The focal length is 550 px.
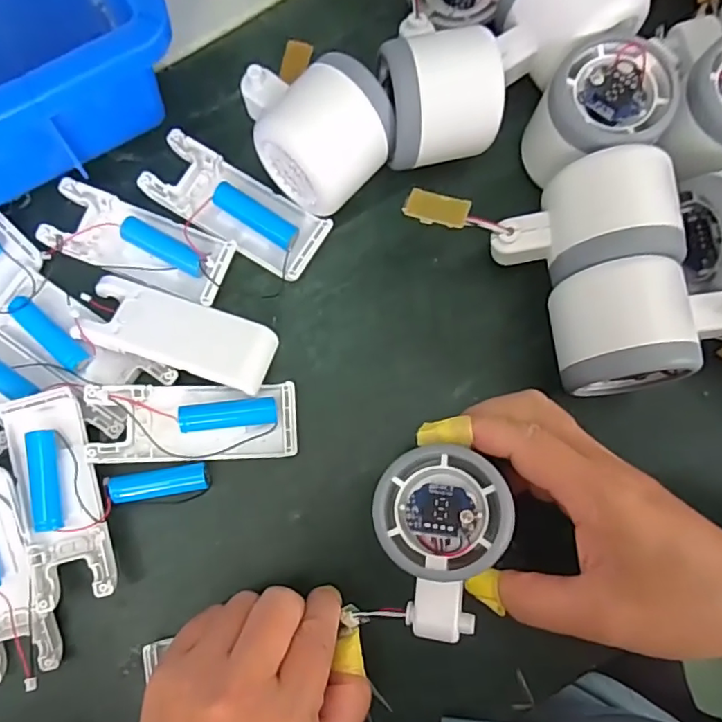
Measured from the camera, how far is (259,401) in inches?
11.44

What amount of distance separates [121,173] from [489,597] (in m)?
0.302

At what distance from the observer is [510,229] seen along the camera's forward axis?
0.984 ft

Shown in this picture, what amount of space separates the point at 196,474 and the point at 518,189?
0.240 meters

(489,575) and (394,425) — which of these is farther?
(394,425)

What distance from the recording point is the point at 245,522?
0.940 ft

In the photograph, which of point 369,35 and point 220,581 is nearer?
point 220,581

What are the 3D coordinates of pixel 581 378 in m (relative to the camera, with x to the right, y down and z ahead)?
(0.107, 0.011, 0.284)

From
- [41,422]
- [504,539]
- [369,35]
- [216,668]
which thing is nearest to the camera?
[216,668]

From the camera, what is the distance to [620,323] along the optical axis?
0.897 ft

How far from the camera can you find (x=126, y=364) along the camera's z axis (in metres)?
0.297

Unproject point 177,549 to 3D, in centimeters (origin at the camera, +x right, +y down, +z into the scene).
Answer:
(-10.1, 10.3, 28.1)

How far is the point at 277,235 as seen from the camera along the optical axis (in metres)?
0.316

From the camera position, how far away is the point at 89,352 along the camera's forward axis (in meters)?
0.288

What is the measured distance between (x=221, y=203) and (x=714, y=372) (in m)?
0.282

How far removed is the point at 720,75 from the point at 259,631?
34.3 cm

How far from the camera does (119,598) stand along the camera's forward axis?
0.268m

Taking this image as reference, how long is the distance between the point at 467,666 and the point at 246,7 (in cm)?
39.3

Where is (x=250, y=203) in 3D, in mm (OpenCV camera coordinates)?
(-63, -85, 314)

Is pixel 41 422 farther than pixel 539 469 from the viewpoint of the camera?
Yes

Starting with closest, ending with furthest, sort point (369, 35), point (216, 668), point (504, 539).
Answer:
point (216, 668) → point (504, 539) → point (369, 35)

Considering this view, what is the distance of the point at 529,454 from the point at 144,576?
205 mm

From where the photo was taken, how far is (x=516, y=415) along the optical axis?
0.262 metres
